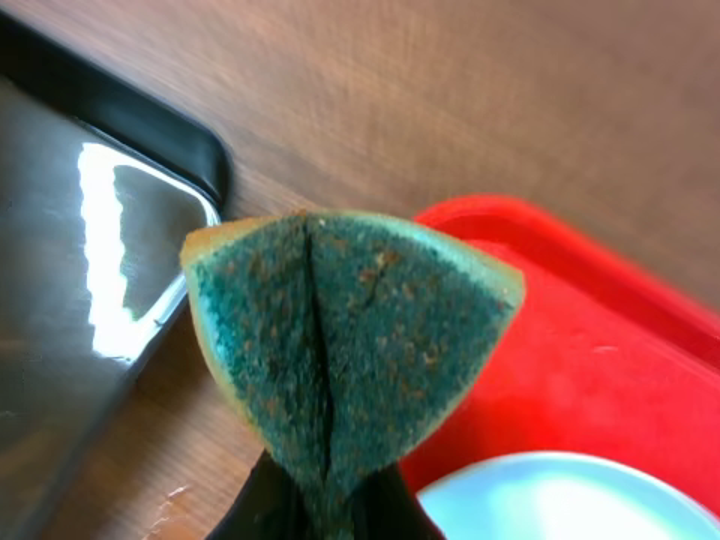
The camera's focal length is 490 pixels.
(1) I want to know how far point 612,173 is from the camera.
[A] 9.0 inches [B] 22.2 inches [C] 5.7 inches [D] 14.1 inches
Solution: [A] 9.0 inches
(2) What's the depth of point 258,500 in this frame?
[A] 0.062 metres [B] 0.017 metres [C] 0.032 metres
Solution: [A] 0.062 metres
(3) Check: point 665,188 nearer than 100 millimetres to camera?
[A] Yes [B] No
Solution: [B] No
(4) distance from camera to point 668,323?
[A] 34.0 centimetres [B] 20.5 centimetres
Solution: [B] 20.5 centimetres
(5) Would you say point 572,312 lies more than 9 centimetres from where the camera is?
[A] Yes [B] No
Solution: [A] Yes
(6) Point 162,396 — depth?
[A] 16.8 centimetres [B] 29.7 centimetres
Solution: [A] 16.8 centimetres
